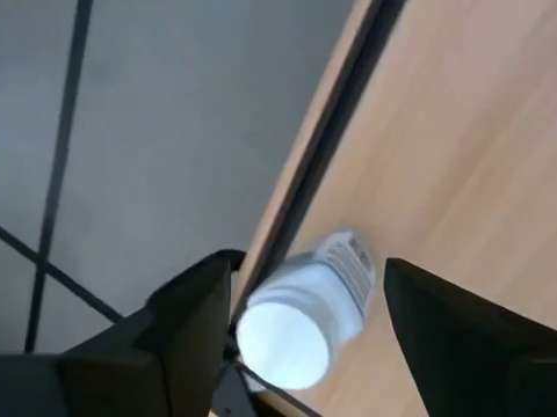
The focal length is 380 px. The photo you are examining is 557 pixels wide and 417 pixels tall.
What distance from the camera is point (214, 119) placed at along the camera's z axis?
1.23 meters

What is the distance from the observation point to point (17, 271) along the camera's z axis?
5.881ft

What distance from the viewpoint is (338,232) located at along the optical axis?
20.7cm

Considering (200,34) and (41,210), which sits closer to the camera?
(200,34)

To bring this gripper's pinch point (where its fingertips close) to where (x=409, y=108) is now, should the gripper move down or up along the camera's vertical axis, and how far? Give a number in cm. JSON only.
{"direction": "up", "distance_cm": 6.8}

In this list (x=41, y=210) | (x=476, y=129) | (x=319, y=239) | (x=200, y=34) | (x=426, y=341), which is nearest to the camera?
(x=426, y=341)

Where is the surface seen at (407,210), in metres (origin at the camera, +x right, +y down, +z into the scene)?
(0.066, 0.001, 0.194)

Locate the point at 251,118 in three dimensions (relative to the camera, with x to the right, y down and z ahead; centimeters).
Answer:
(-8.6, -28.2, 118.2)

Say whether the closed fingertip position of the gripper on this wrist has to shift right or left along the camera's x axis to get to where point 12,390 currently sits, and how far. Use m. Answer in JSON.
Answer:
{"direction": "left", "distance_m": 0.034}

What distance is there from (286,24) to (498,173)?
103.7cm

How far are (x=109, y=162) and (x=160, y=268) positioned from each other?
0.45 metres

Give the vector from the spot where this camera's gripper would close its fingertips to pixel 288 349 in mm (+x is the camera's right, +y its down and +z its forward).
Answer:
(-4, 34, 33)

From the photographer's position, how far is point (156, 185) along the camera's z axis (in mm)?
1375

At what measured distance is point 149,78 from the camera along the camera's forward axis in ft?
4.22

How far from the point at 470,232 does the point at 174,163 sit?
48.83 inches

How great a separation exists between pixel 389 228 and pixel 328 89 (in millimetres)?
86

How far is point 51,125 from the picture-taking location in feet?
4.93

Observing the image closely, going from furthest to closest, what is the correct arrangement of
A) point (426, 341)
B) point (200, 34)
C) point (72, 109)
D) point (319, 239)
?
point (72, 109) > point (200, 34) > point (319, 239) > point (426, 341)

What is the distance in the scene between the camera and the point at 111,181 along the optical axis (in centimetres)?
144.7

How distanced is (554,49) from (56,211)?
5.916ft

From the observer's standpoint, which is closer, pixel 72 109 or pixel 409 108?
pixel 409 108

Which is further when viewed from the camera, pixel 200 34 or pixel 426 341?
pixel 200 34

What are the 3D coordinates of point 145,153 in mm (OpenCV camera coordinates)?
(-484, -201, 1361)

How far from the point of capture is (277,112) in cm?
114.6

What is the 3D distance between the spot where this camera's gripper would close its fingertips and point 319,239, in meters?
0.11

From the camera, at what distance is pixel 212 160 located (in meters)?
1.26

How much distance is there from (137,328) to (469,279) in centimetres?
17.6
